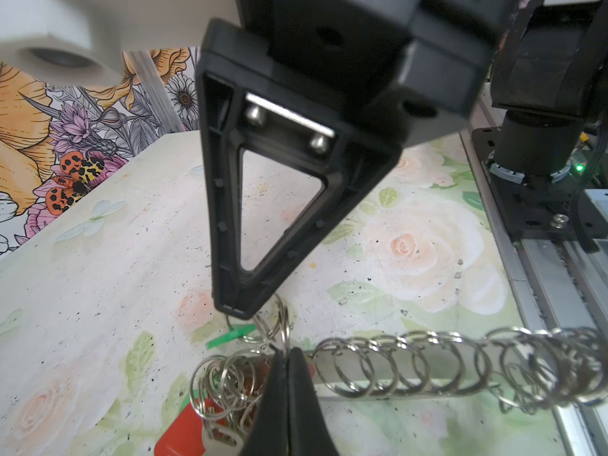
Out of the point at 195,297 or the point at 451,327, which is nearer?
the point at 451,327

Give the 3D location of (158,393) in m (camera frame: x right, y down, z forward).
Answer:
(-0.122, 0.129, 0.212)

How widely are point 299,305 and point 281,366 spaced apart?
165mm

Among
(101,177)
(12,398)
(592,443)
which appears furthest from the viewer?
(101,177)

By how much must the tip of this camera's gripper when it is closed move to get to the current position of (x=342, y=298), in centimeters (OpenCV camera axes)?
(4.1, 1.3, 14.8)

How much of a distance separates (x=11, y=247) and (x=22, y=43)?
0.602 meters

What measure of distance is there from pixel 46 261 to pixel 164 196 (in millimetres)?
194

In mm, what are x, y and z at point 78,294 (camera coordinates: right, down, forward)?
(-291, 80, 314)

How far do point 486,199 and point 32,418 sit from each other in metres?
0.483

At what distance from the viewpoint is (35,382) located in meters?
0.239

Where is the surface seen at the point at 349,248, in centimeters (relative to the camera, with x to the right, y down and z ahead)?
(4.8, 2.0, 28.3)

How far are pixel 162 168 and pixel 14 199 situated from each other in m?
0.259

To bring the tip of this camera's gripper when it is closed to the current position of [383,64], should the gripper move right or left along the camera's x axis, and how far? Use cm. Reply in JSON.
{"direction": "right", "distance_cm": 2.5}

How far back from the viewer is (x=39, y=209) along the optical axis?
1.578ft

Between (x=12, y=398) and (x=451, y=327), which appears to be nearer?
(x=451, y=327)

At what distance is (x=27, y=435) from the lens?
0.206m

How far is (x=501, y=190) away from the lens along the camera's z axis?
284 mm

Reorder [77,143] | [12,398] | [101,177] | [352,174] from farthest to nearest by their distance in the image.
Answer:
[101,177]
[77,143]
[12,398]
[352,174]

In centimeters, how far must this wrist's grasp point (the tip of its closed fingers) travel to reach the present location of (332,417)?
11.6

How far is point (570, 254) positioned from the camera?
23.5 cm

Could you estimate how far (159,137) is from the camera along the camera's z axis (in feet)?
2.239

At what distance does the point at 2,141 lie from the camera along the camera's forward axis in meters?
0.422

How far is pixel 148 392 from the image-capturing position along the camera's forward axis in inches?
8.43

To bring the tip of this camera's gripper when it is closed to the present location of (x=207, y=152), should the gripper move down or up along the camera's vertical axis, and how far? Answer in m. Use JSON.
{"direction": "up", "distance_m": 0.070}

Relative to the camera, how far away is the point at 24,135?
0.451m

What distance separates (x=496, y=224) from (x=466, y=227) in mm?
27
